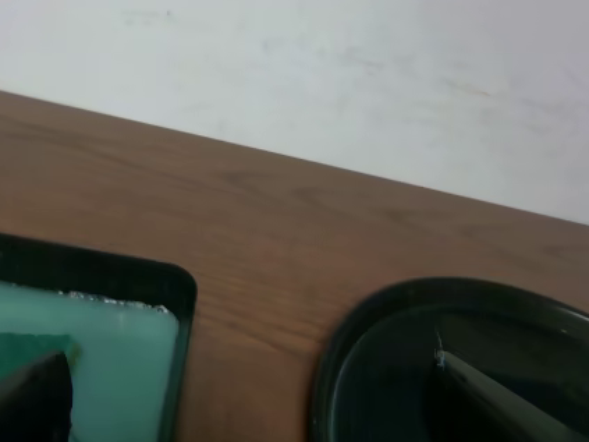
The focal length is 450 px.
How much distance separates the camera from the spot at pixel (x=398, y=315)?
375mm
How much distance separates the camera from the spot at pixel (x=194, y=396)?
271mm
How much distance separates the camera from the spot at pixel (x=57, y=396)?
86mm
How much distance separates the camera from the spot at pixel (x=415, y=172)?
630mm
How much distance separates the camera from the spot at pixel (x=29, y=28)?
513mm
